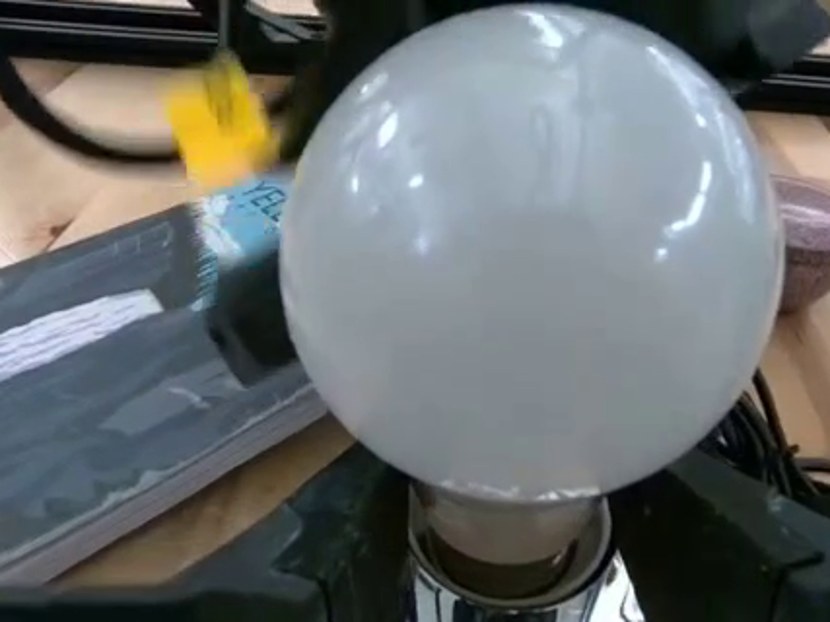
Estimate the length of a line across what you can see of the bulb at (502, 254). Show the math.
True size: about 5.3 cm
Edge pixels: (280, 254), (782, 254)
Size in pixels = 782 - 280 = 502 px
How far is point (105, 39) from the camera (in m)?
0.448
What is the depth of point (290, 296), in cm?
7.0
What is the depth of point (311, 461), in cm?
21.0
